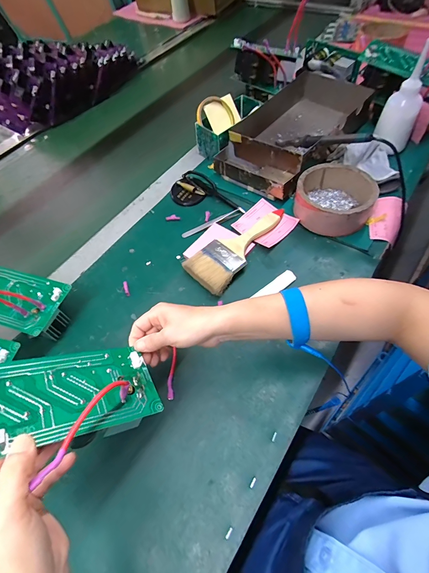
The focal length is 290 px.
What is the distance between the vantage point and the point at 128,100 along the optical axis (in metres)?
0.819

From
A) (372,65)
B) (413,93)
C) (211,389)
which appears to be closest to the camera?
(211,389)

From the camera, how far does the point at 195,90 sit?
0.743 metres

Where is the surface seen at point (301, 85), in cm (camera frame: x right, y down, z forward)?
(19.3, -44.5, 64.5)

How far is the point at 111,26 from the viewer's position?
1.119 meters

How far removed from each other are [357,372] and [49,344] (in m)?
1.010

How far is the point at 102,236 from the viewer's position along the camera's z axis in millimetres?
528

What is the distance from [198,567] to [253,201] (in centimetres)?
50.1

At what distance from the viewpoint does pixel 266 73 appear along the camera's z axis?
641mm

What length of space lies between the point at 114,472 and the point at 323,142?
587 mm

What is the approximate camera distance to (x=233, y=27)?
3.495 ft

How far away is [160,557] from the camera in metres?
0.287

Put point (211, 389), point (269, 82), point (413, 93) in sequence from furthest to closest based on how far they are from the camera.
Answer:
point (269, 82), point (413, 93), point (211, 389)

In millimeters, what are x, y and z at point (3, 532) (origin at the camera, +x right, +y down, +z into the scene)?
(-123, 143, 170)

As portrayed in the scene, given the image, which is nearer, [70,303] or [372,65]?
[70,303]

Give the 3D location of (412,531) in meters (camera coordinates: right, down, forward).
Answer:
(0.142, 0.175, 0.208)

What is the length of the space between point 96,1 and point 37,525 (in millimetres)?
1716

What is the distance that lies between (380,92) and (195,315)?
614 millimetres

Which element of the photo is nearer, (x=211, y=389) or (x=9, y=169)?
(x=211, y=389)

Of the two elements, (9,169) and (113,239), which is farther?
(9,169)

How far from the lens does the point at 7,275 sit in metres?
0.429

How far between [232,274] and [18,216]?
1.528 ft

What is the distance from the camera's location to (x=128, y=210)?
21.89 inches
